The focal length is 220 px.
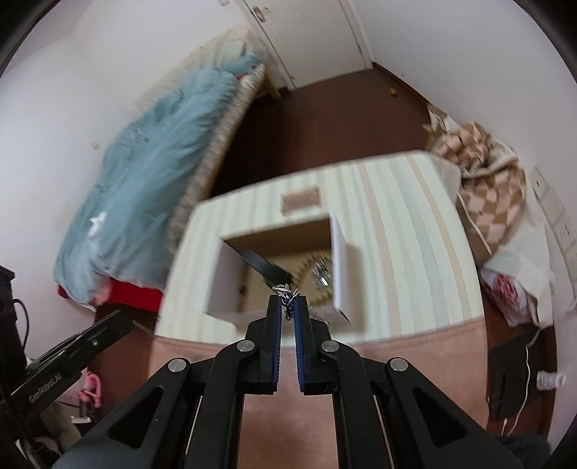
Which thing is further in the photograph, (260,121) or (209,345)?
(260,121)

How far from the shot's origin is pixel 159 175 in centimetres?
53.7

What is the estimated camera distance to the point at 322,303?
0.28 meters

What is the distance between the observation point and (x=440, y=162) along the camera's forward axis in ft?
1.14

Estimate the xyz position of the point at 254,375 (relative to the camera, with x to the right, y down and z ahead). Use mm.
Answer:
(-11, 44, 65)

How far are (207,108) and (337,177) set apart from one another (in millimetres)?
733

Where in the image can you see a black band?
(263, 265)

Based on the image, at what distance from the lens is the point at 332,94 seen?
155.5 cm

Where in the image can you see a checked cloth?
(483,177)

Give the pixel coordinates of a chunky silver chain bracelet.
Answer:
(286, 292)

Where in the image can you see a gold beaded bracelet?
[313,259]

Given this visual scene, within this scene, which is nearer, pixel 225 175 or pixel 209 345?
pixel 209 345

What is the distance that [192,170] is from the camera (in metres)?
0.65

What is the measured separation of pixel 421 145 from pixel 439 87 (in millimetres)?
369

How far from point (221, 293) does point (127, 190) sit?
1.514ft

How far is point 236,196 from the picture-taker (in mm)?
494

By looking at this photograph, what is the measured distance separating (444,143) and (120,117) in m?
3.16

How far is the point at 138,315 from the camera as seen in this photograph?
1159 millimetres

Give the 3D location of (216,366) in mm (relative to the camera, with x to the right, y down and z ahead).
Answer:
(-23, 40, 64)

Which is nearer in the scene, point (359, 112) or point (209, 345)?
point (209, 345)

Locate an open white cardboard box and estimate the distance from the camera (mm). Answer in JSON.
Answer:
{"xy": [340, 267], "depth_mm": 243}

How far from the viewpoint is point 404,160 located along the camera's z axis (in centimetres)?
34.8
